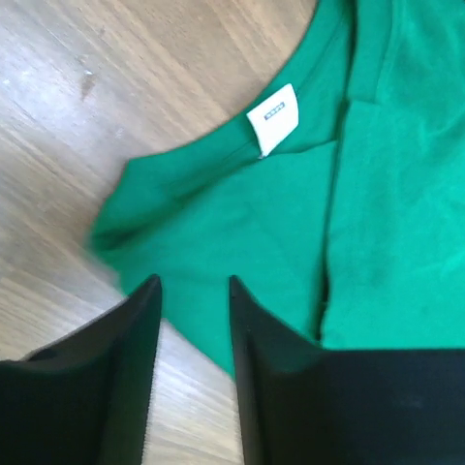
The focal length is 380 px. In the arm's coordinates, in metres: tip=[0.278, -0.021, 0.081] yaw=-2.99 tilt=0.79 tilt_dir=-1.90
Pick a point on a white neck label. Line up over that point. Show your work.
White neck label: pixel (272, 118)
Spot straight below the gripper: (149, 253)
Offset right in the image ≈ 0.070 m
Offset up in the image ≈ 0.071 m
Image right, in the arm's axes = (cos(yaw), sin(yaw)) = (cos(-2.99), sin(-2.99)) = (-0.989, -0.151)
Image up, in the arm's axes = (-sin(yaw), cos(yaw)) = (0.151, -0.989)
Move = offset right × image right + offset up × image up = 0.070 × (-0.989, -0.151) + 0.071 × (0.151, -0.989) = (-0.059, -0.081) m
Goal = tip + move = (0.278, -0.021) + (-0.059, -0.081) = (0.219, -0.102) m
Distance to move = √((-0.059)² + (-0.081)²) = 0.100 m
Lined up before moving (within 0.02 m)? 0.100 ≥ 0.02, so no
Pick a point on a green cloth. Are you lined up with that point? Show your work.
Green cloth: pixel (400, 194)
Spot straight below the gripper: (149, 253)
Offset right in the image ≈ 0.184 m
Offset up in the image ≈ 0.026 m
Image right, in the arm's axes = (cos(yaw), sin(yaw)) = (cos(-2.99), sin(-2.99)) = (-0.989, -0.151)
Image up, in the arm's axes = (-sin(yaw), cos(yaw)) = (0.151, -0.989)
Move = offset right × image right + offset up × image up = 0.184 × (-0.989, -0.151) + 0.026 × (0.151, -0.989) = (-0.178, -0.053) m
Goal = tip + move = (0.278, -0.021) + (-0.178, -0.053) = (0.100, -0.074) m
Distance to move = √((-0.178)² + (-0.053)²) = 0.186 m
Lined up (within 0.02 m)? 0.186 ≥ 0.02, so no
